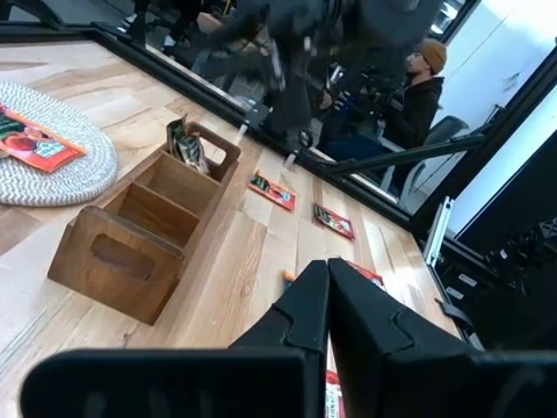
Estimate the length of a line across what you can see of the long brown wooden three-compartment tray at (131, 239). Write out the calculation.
True size ≈ 7.7 cm
Opposite edges: (108, 191), (198, 245)
Size in the image = sqrt((198 - 108)^2 + (245 - 191)^2) = 105 px
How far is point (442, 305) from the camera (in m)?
0.587
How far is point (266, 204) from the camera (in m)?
0.524
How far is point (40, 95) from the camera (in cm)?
40.1
